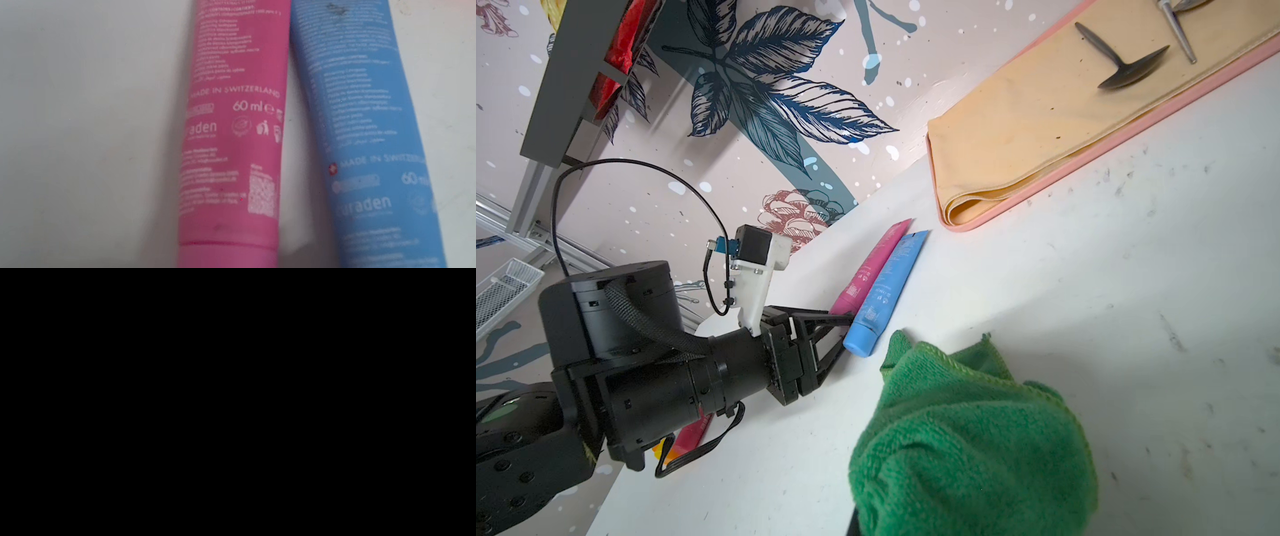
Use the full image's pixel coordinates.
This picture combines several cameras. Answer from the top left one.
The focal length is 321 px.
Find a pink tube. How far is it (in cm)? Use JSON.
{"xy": [234, 121], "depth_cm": 10.2}
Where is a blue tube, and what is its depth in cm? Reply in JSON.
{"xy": [368, 151], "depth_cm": 9.9}
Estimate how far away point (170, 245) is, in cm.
10.9
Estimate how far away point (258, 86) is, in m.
0.11
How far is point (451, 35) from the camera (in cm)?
13.9
